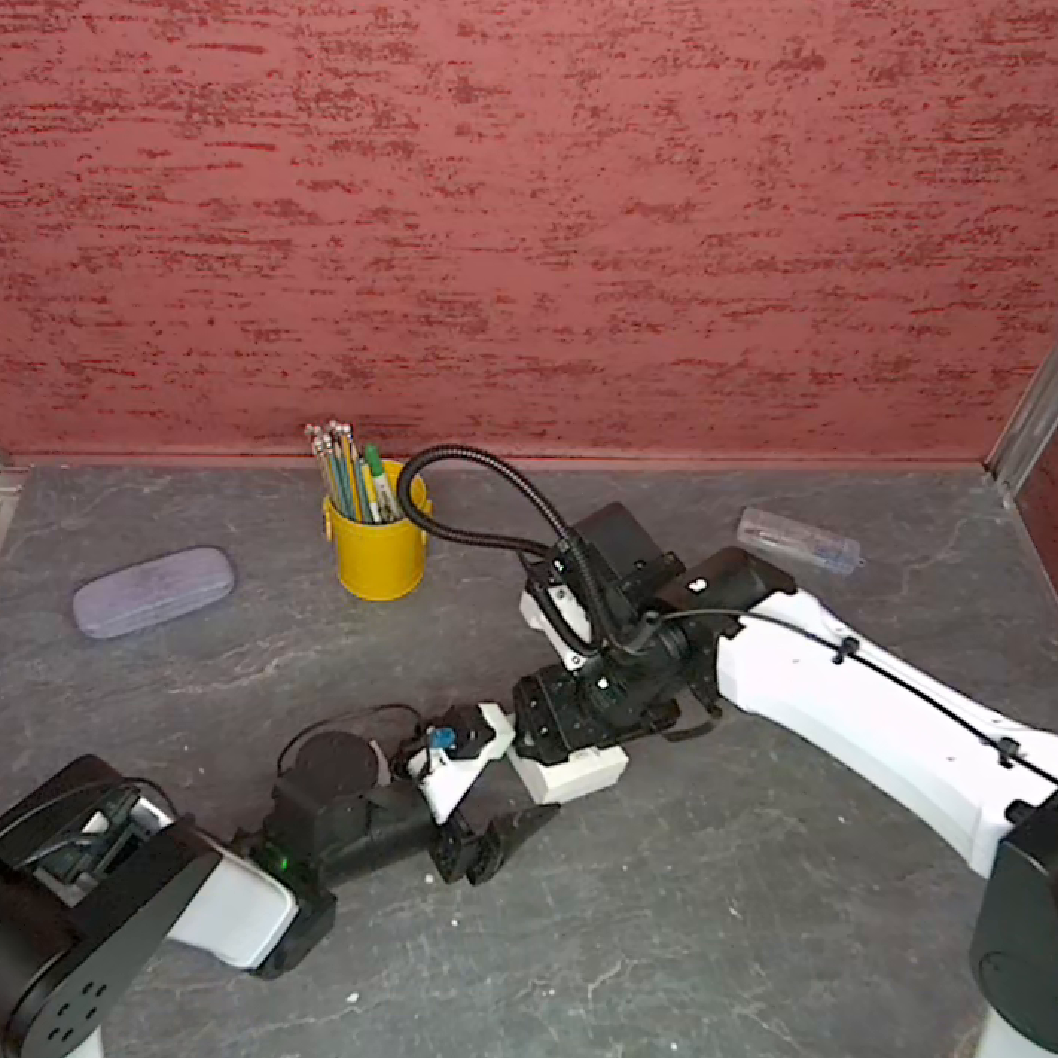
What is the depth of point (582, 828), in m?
0.957
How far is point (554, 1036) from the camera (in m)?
0.845
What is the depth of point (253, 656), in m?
1.069
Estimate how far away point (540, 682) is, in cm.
77.4
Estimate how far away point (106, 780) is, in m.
0.552
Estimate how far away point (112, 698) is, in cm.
104.0
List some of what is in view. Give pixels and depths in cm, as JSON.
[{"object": "purple glasses case", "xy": [125, 597], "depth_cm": 107.4}]
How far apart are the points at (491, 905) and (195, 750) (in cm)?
30.9
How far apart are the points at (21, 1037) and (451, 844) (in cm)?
38.0
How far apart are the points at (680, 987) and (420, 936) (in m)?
0.215
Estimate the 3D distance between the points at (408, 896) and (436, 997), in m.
0.086
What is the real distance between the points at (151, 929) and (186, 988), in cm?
39.5
